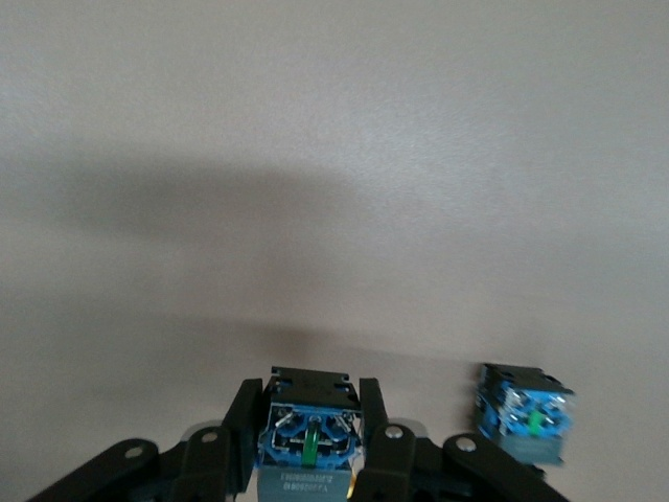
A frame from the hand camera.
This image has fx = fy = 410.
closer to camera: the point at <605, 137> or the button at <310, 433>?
That's the button at <310, 433>.
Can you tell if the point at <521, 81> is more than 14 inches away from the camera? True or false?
false
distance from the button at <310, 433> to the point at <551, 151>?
They're about 6.3 inches apart.
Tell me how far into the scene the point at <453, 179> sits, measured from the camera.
It's 7.3 inches away.
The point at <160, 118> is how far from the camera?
6.7 inches.
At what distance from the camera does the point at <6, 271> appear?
The camera is 7.1 inches from the point at <6, 271>.
